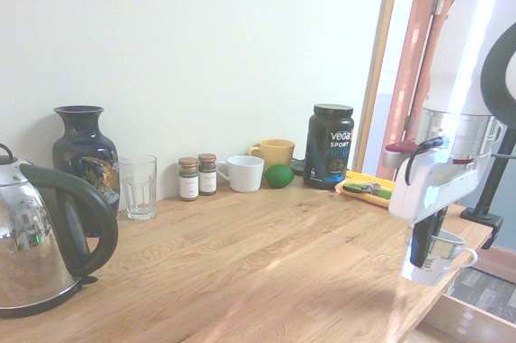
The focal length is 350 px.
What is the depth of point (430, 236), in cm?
48.5
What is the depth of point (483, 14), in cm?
35.6
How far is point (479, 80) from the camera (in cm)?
37.6
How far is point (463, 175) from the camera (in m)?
0.465
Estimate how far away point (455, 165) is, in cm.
42.7
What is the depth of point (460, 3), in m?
0.373
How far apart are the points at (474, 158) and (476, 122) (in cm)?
6.1
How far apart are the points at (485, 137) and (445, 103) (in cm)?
6.1
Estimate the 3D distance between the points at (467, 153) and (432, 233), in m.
0.125
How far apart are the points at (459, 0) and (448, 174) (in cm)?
19.4
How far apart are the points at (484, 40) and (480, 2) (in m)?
0.039
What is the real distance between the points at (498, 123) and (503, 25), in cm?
10.4
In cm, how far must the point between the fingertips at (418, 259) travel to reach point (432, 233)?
5.5
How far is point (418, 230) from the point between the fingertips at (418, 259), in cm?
5.7
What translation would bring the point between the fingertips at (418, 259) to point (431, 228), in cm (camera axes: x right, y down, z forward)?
-0.5, -4.9, -4.5
